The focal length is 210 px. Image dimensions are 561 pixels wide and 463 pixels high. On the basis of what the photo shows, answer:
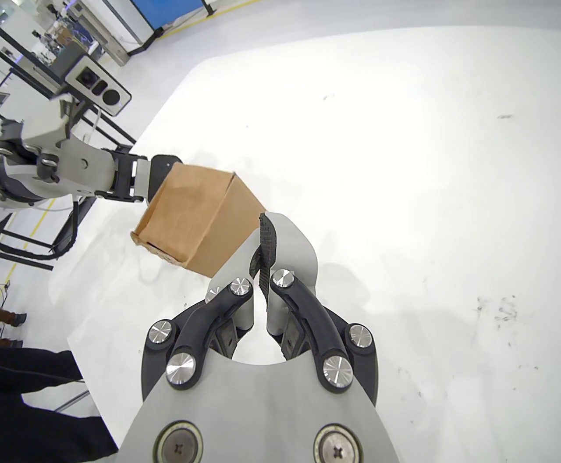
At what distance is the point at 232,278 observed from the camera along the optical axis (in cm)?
9.1

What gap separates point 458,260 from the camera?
0.139m

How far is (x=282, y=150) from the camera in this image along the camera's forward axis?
0.255m

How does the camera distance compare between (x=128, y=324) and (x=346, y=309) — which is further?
(x=128, y=324)

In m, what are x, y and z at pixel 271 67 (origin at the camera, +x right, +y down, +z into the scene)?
(0.004, -0.261, 0.341)

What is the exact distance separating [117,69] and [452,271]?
4458mm

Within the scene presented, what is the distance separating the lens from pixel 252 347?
0.579ft

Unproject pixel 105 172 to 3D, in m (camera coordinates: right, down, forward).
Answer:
(-0.153, -0.048, 0.193)

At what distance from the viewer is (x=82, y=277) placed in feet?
1.067

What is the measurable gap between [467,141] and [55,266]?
2.074 feet

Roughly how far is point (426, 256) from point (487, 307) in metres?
0.047

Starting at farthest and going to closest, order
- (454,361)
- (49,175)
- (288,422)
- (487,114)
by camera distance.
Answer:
(487,114), (49,175), (454,361), (288,422)

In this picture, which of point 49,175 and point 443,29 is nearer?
point 49,175

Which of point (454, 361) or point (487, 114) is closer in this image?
point (454, 361)

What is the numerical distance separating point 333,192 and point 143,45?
4.086m

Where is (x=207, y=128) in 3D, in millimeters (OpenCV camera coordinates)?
(-102, -156, 344)

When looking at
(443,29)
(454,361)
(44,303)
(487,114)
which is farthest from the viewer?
(44,303)

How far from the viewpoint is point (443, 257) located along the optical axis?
14.4 cm

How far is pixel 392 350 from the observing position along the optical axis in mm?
136

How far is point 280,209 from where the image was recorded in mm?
222

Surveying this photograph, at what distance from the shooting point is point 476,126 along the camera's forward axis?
16.8 centimetres

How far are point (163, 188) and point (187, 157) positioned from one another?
166 millimetres

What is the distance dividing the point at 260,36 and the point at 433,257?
2.260m
